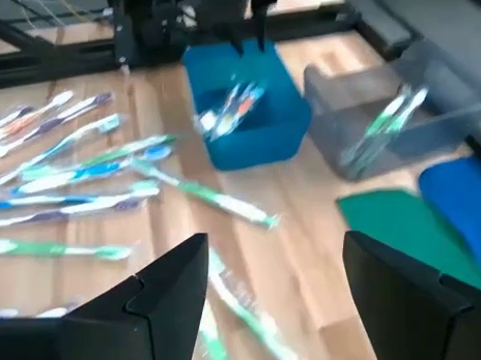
Fingertips: closer than 0.1 m to the green-and-white toothbrush at (222, 202)? -> No
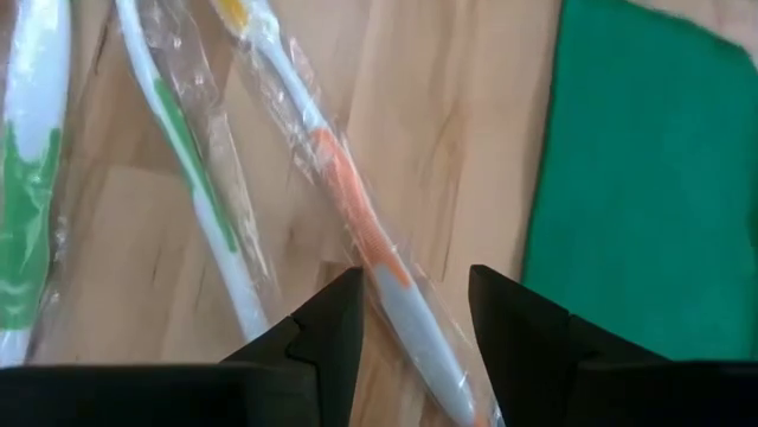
Fingertips: closer than 0.01 m to the orange-handled toothbrush at (354, 214)? -> No
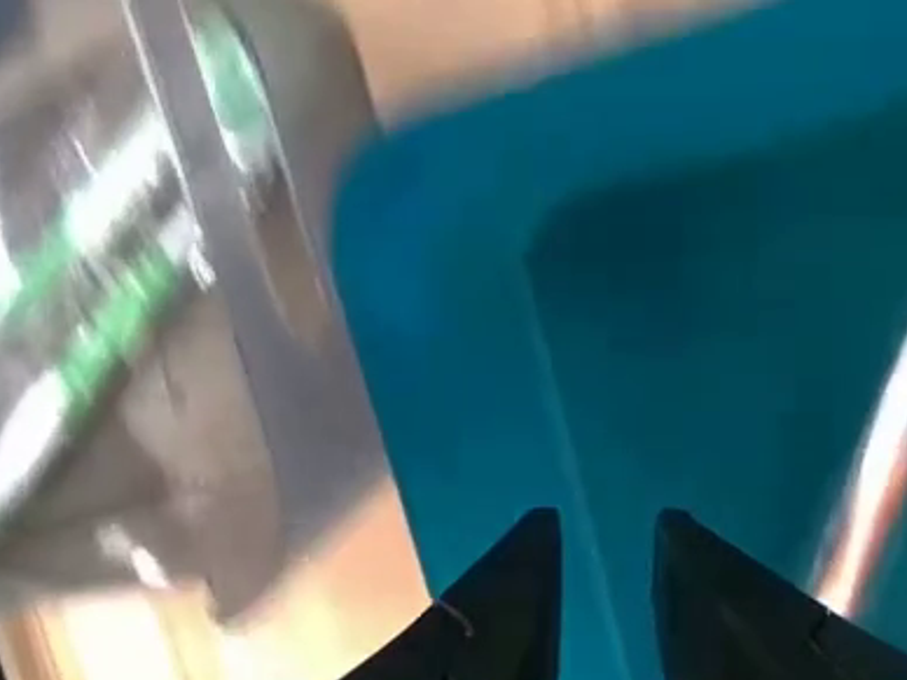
Fingertips: closer than 0.12 m to the teal bin at (767, 351)? -> Yes
